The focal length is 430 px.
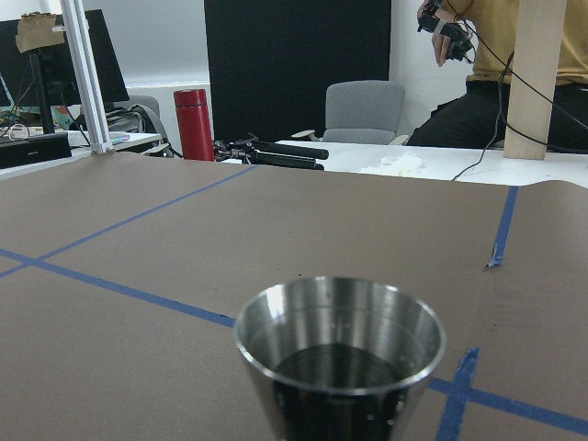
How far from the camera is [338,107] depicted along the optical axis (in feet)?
7.570

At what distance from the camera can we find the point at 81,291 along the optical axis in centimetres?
36.4

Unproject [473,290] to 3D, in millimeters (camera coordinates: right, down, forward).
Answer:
(137, 52, 327)

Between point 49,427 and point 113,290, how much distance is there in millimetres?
146

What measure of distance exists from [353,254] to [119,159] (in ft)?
2.037

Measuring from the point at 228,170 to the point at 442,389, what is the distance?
0.549 meters

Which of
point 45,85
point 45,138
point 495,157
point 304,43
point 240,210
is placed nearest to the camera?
point 240,210

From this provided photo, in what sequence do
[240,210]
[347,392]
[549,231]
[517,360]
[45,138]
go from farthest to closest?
[45,138] > [240,210] > [549,231] > [517,360] > [347,392]

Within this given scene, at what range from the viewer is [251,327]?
0.727ft

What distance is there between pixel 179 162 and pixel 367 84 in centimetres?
164.4

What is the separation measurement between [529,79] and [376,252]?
86.4 cm

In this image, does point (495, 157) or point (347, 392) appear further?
point (495, 157)

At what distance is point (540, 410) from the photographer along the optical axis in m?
0.218

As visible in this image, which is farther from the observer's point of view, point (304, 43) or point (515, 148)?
point (304, 43)

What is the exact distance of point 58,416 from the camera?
234 mm

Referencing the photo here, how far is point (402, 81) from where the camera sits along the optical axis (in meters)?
2.369

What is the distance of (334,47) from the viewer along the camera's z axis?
7.790 ft

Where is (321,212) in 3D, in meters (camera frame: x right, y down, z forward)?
(0.032, -0.012, 0.507)

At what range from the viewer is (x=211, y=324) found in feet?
1.008

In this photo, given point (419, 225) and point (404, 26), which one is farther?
point (404, 26)

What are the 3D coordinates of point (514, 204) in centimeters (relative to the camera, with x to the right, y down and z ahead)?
(25.4, -2.1, 49.2)

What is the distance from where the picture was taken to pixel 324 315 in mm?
239

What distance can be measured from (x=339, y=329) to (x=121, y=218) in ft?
1.269
